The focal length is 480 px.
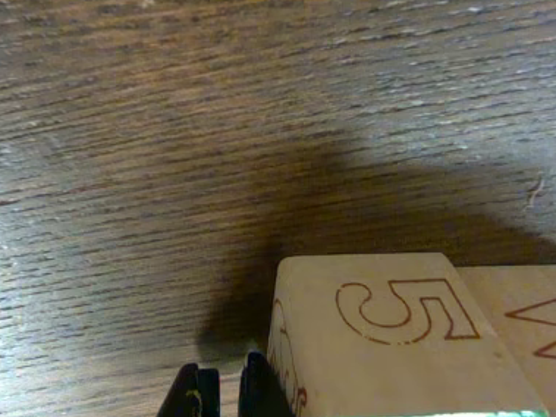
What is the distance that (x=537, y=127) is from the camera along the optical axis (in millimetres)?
75

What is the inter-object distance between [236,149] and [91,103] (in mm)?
21

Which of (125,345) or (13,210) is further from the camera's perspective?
(125,345)

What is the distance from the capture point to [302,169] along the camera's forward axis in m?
0.074

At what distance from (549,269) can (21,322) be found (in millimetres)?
97

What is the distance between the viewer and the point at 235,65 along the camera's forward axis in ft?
0.206

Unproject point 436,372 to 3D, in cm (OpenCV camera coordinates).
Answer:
(2.1, 2.2, 6.6)

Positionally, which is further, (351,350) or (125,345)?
(125,345)

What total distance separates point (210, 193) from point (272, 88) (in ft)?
0.061

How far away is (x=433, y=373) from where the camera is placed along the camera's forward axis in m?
0.066

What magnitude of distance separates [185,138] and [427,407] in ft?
0.157

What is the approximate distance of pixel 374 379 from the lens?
0.212ft

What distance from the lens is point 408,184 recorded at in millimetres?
78

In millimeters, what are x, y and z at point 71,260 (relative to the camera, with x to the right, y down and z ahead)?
(-35, 9, 77)

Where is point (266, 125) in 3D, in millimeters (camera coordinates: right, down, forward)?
(-2, -12, 68)

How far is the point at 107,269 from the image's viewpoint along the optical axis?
0.079 m

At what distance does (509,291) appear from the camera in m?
0.086

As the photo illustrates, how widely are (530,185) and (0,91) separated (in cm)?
8.1

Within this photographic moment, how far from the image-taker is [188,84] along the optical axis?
0.063 meters

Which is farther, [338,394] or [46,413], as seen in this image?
[46,413]

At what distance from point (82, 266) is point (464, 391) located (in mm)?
60
